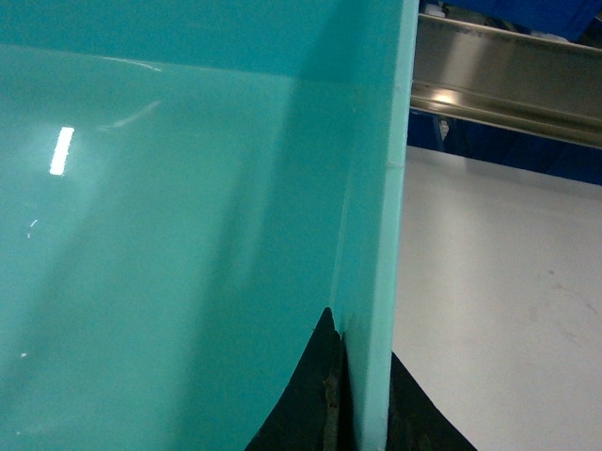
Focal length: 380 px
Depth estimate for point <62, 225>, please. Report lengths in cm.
Point <62, 225> sits about 17.6 cm away.
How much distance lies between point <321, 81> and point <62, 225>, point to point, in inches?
That's roughly 5.7 in.
